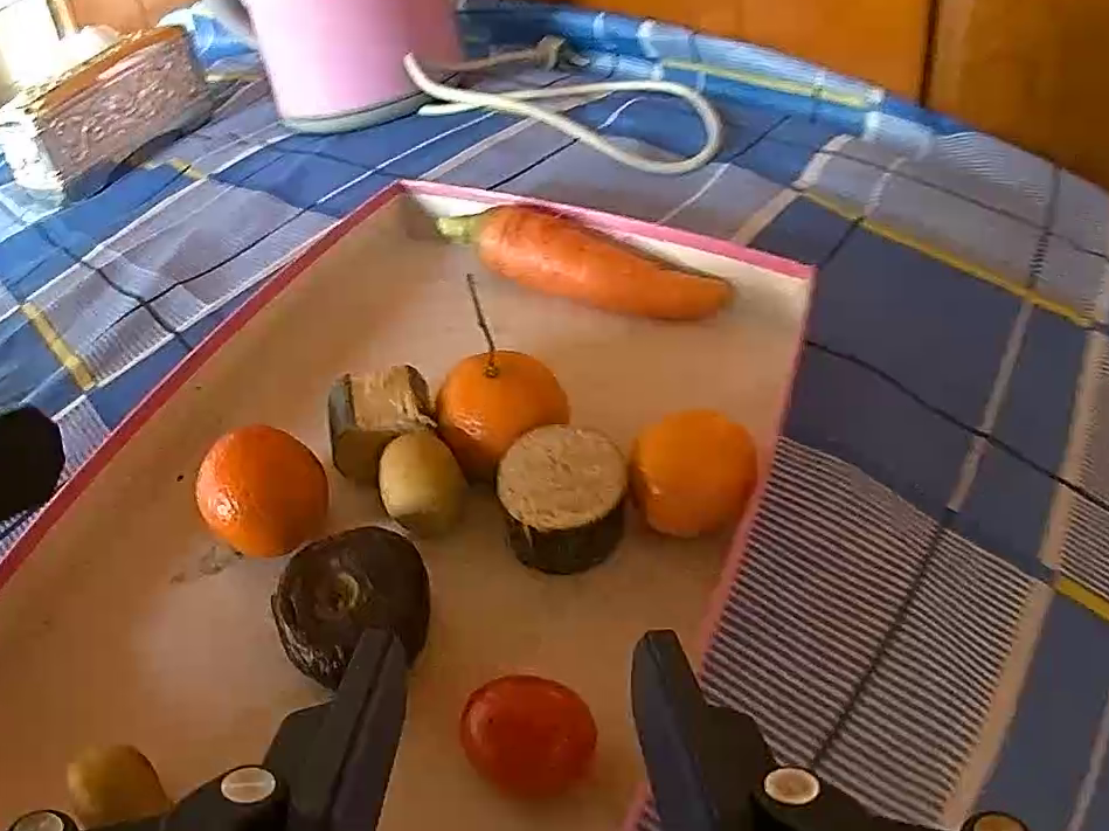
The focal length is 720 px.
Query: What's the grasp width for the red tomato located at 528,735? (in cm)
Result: Something like 3.2 centimeters.
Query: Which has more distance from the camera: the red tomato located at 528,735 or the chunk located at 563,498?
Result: I'd go with the chunk.
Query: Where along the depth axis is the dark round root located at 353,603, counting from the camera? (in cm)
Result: Roughly 17.3 centimeters from the viewpoint.
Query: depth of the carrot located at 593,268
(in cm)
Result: Somewhere near 26.9 centimeters.
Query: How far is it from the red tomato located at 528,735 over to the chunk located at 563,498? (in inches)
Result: Approximately 2.5 inches.
